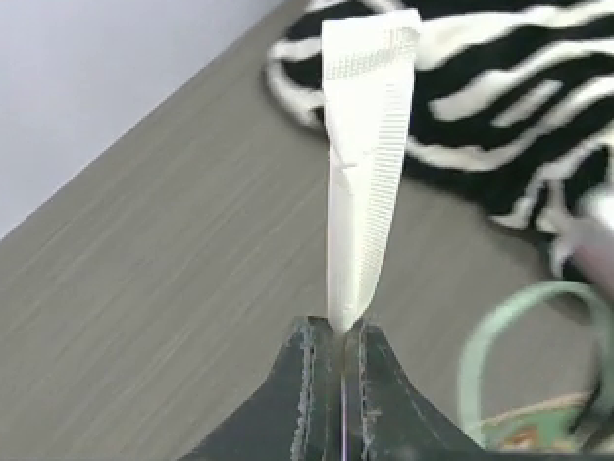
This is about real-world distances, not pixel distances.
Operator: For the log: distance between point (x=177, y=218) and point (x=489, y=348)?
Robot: 32.3 cm.
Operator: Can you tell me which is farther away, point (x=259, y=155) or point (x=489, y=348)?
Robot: Point (x=259, y=155).
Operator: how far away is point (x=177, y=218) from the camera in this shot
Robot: 76.5 cm.
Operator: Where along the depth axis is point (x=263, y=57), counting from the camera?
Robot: 88.3 cm.
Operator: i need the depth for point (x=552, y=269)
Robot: 72.1 cm.
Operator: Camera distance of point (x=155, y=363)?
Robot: 68.0 cm.
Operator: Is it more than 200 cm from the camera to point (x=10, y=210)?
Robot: No.
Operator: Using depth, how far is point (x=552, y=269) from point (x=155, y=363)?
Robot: 37.6 cm.
